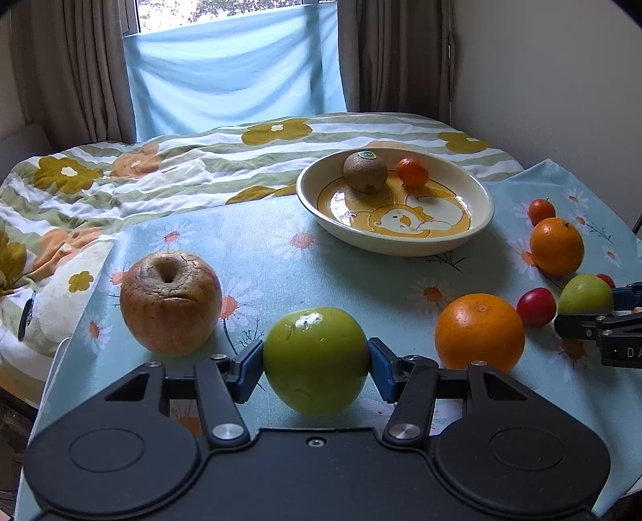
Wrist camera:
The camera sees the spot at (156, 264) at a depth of 0.175 m.
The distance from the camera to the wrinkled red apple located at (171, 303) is 0.158 m.
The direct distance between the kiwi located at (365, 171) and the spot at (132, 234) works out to 0.277 m.
